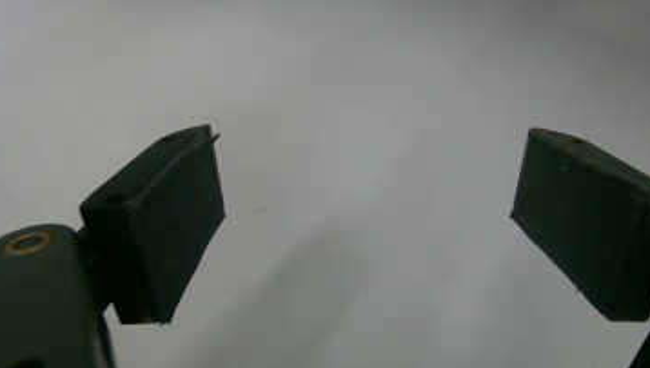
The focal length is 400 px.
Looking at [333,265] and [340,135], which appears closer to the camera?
[333,265]

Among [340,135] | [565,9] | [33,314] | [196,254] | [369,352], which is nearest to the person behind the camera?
[33,314]

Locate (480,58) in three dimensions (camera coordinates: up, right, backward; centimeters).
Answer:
(6.2, 7.6, -18.9)

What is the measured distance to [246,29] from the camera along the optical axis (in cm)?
19.4

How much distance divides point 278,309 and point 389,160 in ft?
0.24

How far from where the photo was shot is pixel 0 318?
5.5cm

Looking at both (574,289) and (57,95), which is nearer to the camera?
(574,289)

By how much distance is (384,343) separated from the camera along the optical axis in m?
0.13

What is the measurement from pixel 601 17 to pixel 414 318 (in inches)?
7.75

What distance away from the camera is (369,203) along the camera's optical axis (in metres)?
0.15

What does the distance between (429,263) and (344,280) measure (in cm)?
3.2

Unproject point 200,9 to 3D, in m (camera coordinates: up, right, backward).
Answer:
(0.087, -0.062, -0.200)

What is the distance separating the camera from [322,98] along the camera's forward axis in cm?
17.6

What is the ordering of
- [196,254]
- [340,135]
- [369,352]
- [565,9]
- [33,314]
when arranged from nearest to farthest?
1. [33,314]
2. [196,254]
3. [369,352]
4. [340,135]
5. [565,9]

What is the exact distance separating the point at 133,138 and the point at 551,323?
0.572 feet

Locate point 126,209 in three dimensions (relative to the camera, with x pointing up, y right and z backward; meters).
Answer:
(-0.004, -0.034, -0.069)

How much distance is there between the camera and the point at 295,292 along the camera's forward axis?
0.451ft

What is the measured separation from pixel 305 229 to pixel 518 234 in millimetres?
82

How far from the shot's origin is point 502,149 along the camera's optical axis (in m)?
0.17

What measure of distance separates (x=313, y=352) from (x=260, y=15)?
15.9cm

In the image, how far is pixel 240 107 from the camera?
0.17 metres

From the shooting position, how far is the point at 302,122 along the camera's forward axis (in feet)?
0.56

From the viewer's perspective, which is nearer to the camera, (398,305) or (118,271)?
(118,271)
